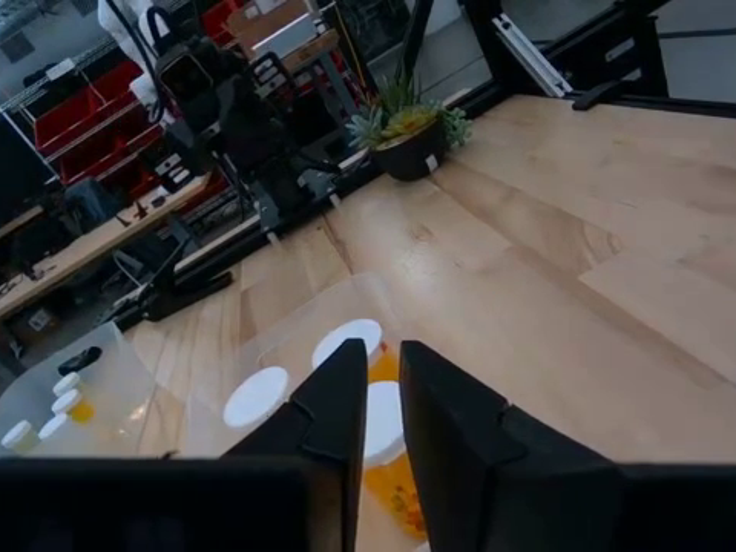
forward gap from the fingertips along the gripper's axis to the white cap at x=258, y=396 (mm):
154
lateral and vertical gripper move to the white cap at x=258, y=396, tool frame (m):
0.062 left, 0.107 down
